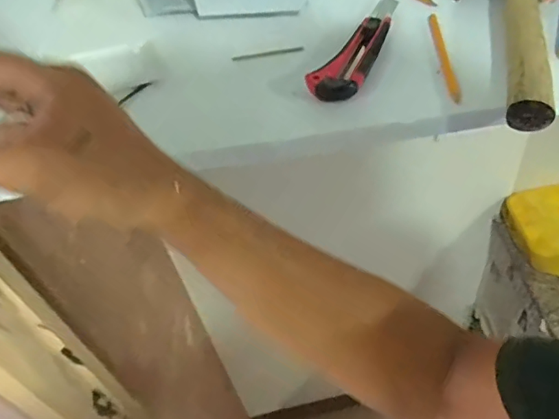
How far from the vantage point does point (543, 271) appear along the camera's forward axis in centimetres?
95.8

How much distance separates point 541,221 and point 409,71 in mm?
696

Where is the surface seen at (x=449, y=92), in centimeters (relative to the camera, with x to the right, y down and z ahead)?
(14.8, -10.1, 41.7)

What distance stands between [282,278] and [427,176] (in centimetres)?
86.5

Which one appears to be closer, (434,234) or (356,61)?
(356,61)

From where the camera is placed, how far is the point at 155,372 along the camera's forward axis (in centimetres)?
91.7

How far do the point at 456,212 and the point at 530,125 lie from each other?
86.6 cm

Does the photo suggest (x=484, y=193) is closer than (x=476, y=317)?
Yes

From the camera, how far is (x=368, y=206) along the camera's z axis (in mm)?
1314

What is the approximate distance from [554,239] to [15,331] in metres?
0.868

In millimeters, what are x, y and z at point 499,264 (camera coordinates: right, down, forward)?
(539, 138, 1180)

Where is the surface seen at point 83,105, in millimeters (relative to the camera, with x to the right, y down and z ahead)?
(-106, -58, 305)

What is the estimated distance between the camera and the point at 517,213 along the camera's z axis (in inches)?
39.72

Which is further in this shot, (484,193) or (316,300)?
(484,193)

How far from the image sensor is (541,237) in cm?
94.0

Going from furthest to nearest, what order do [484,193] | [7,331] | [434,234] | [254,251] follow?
[434,234], [484,193], [7,331], [254,251]

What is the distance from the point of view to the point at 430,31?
49.1cm

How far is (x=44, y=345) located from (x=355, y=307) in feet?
0.979

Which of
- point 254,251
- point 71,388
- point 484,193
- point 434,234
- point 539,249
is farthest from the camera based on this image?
point 434,234

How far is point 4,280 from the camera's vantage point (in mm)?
453

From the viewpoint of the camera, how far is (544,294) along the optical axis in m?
0.944

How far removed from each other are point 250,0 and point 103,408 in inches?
18.20

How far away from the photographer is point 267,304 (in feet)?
1.162
